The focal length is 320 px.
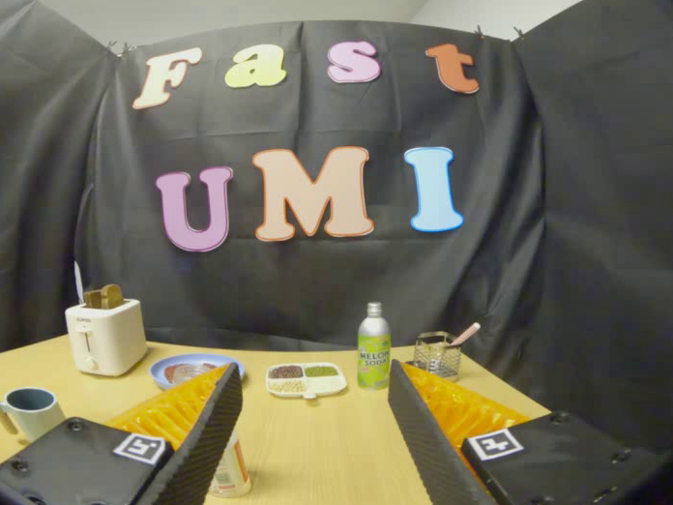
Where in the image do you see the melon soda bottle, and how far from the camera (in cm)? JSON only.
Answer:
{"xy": [373, 346], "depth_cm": 54.3}

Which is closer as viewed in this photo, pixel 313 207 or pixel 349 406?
pixel 349 406

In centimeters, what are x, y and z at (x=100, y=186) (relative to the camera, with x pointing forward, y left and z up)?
(101.4, 97.0, 30.5)

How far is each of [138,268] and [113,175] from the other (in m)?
0.462

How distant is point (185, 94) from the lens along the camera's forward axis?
39.87 inches

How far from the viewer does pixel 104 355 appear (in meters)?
0.490

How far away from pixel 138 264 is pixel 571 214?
1426mm

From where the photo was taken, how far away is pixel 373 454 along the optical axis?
13.77 inches

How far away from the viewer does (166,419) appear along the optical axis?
86mm

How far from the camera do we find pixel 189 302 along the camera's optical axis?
3.204ft

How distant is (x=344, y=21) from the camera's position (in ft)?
3.281

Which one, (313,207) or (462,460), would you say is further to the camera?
(313,207)

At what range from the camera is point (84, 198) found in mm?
1025

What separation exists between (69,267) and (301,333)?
998 mm

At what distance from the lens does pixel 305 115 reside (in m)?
0.973

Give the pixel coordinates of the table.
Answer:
(325,501)

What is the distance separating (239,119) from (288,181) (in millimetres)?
343

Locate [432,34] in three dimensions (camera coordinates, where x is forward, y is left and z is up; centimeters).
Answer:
(94.4, -40.6, 100.4)

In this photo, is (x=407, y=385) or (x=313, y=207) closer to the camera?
(x=407, y=385)
